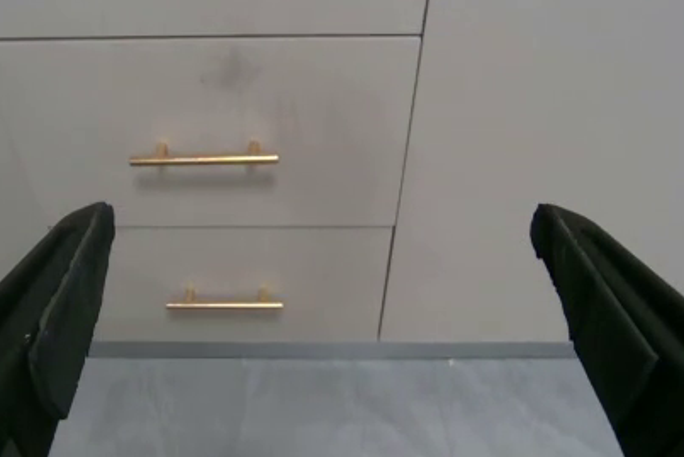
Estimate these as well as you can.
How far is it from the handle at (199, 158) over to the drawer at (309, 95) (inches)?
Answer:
5
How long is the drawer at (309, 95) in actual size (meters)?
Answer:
0.41
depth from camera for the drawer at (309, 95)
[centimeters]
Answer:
54
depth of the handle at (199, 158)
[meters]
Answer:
0.58
